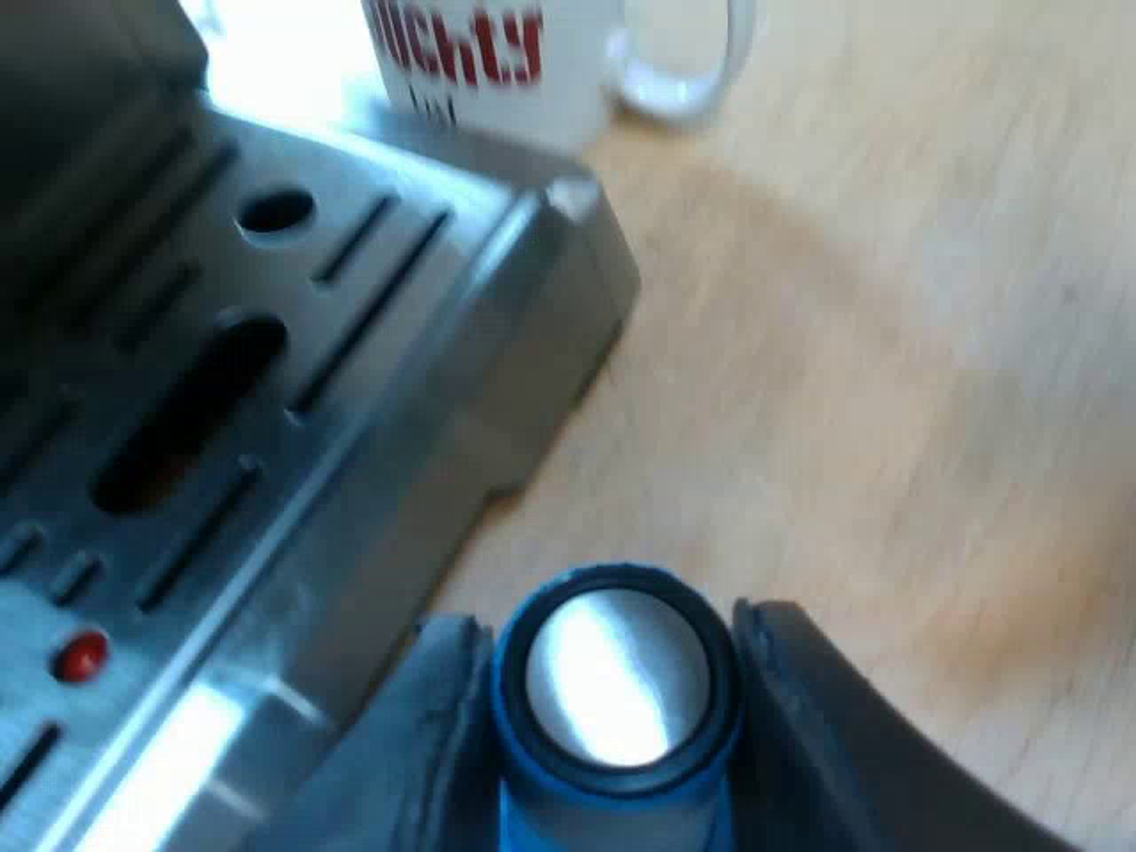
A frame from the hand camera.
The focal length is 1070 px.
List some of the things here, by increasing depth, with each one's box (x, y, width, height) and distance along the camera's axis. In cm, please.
1. silver espresso machine: [0, 0, 637, 852]; 23.2 cm
2. white mug: [362, 0, 396, 153]; 31.8 cm

